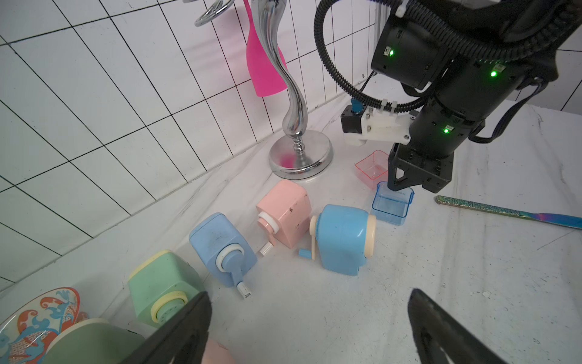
The lateral shift required before the jaws line up with the blue pencil sharpener located at (x=341, y=239) is 0.045 metres right.
The forward distance from the fingertips along the gripper's pointing direction to the blue pencil sharpener located at (x=341, y=239) is 0.114 metres.
